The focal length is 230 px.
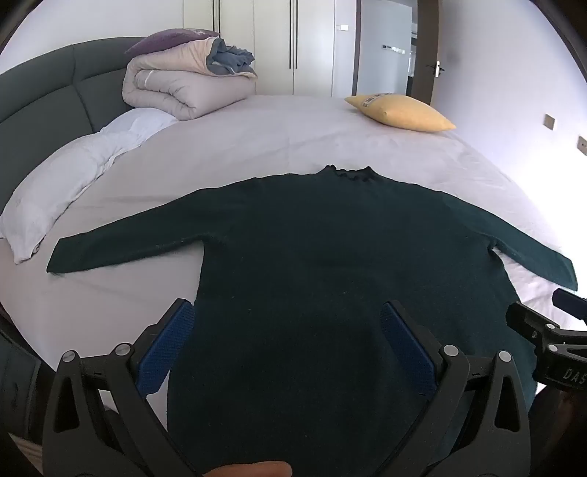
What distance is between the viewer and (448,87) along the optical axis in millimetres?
1581

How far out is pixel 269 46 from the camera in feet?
5.536

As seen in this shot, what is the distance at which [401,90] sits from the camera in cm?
275.7

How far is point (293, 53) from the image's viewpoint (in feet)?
5.738

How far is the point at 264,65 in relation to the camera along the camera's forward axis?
6.046 feet

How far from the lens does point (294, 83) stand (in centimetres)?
198.5

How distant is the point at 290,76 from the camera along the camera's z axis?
193.6 centimetres

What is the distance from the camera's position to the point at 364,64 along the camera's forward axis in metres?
2.496

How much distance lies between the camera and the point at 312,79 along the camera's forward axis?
1965 mm
